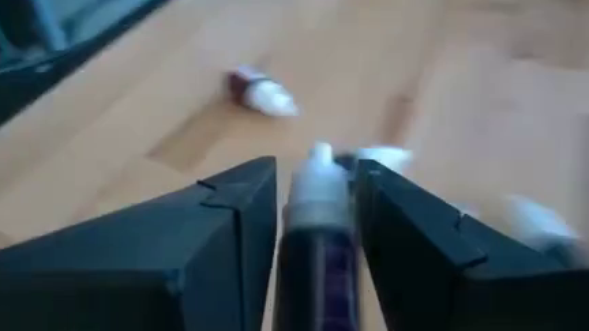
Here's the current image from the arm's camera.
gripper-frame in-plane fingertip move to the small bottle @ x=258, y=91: Left 2.3 cm; down 3.1 cm.
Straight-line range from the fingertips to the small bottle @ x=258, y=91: 15.5 cm.
